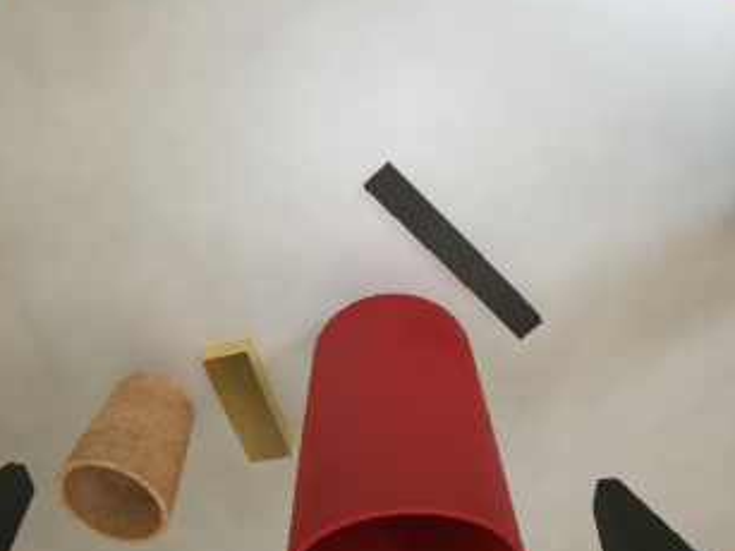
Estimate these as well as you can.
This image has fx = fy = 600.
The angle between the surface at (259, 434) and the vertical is 90°.
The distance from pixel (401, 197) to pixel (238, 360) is 14 cm.
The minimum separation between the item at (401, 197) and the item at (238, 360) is 12 cm.
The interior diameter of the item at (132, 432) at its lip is 6 cm.
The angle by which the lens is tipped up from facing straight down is 25°.
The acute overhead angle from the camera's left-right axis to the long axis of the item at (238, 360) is 76°.
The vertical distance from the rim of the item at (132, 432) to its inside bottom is 9 cm.
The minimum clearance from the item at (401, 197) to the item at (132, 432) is 18 cm.
